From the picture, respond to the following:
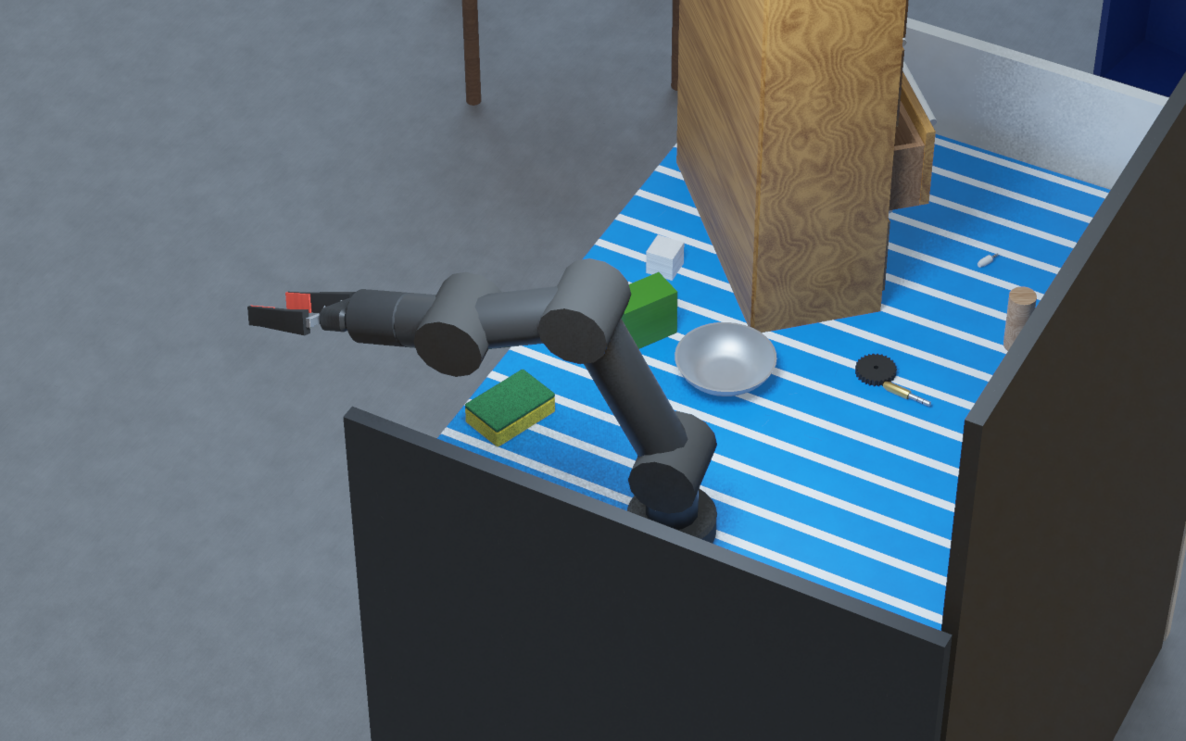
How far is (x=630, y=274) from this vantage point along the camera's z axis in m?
3.933

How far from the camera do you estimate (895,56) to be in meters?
3.594

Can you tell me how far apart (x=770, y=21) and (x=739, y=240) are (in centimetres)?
39.4

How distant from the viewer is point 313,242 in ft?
17.284

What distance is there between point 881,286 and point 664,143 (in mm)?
1659

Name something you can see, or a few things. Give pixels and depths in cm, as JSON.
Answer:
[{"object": "cylinder", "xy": [1018, 312], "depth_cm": 377.1}, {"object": "block", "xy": [651, 310], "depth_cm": 379.7}]

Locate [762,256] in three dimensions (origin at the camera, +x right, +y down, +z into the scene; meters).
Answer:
(0.211, -0.143, 3.759)

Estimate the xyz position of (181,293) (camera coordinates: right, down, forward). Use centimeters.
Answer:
(-70.6, -13.3, 517.3)

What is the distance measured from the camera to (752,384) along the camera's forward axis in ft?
12.361

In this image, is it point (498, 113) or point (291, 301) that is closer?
point (291, 301)

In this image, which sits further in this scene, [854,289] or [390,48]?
[390,48]

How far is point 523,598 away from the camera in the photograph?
11.565ft

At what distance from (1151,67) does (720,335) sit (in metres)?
2.046

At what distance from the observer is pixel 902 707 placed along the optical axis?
331.2cm

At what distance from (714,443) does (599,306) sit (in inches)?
10.63

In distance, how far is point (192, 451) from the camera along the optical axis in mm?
4894

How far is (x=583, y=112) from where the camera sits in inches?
217.61

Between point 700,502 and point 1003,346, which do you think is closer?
point 700,502
